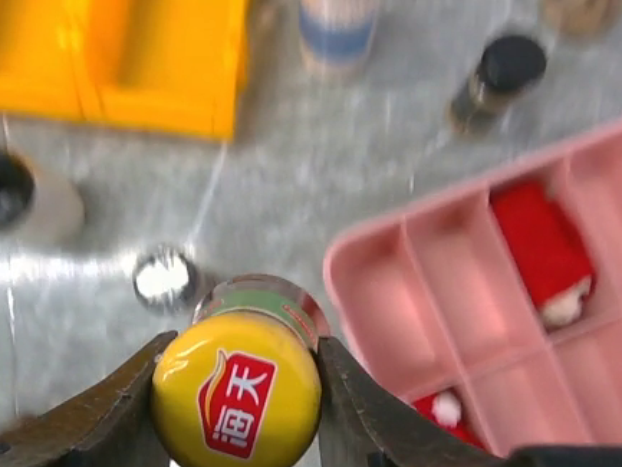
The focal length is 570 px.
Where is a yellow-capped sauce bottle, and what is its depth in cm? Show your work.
Location: (234, 404)
Opposite edges: (155, 372), (318, 387)
Size in the image = sqrt((318 - 155)^2 + (387 - 372)^2) = 164 px
True size ≈ 3.3 cm
Distance = focal length * true size / size in the image = 570 * 3.3 / 164 = 11.5 cm
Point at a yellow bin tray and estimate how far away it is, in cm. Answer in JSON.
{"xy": [119, 30], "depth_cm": 46.4}
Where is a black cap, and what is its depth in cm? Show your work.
Location: (512, 65)
Opposite edges: (497, 38), (525, 87)
Size in the image = sqrt((525 - 497)^2 + (87 - 38)^2) = 56 px
True size ≈ 3.6 cm
Distance = focal length * true size / size in the image = 570 * 3.6 / 56 = 36.6 cm
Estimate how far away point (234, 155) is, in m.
0.469
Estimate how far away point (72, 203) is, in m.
0.446
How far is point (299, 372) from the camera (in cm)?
11.1
